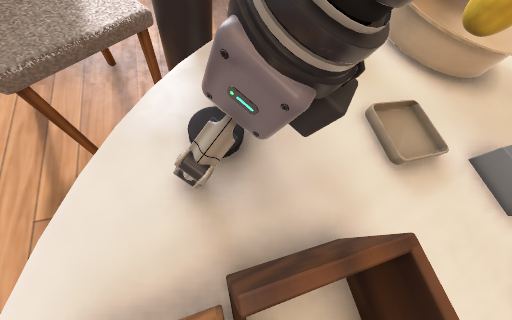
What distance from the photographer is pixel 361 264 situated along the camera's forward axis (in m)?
0.113

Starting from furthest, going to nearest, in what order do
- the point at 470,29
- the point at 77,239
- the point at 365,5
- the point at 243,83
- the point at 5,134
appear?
the point at 5,134 → the point at 470,29 → the point at 77,239 → the point at 243,83 → the point at 365,5

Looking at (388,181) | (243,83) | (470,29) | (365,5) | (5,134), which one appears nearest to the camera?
(365,5)

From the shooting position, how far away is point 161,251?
6.64 inches

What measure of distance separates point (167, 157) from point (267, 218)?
0.392 feet

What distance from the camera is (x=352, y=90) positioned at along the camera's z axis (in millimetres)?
112

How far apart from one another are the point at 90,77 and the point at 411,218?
144.9cm

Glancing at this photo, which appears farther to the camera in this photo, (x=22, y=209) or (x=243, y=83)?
(x=22, y=209)

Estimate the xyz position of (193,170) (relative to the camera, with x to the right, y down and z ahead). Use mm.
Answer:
(-42, 7, 131)

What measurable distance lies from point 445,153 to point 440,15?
412 mm

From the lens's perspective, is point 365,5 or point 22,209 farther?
point 22,209

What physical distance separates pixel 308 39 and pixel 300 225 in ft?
0.571

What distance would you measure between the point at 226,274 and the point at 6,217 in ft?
3.581

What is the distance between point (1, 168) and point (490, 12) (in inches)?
58.97

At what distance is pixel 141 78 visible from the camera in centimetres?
112.3

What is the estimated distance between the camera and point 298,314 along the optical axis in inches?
6.69

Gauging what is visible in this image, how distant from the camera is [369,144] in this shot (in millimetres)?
266

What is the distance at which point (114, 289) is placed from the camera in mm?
152

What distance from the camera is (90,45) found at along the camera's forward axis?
577 mm

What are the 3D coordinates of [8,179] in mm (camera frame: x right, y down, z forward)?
(-1001, 79, 798)

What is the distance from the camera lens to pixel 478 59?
13.35 inches

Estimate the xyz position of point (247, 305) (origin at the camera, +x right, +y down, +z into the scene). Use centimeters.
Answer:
(-0.4, 7.0, 9.4)

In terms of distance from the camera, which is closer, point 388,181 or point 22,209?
point 388,181
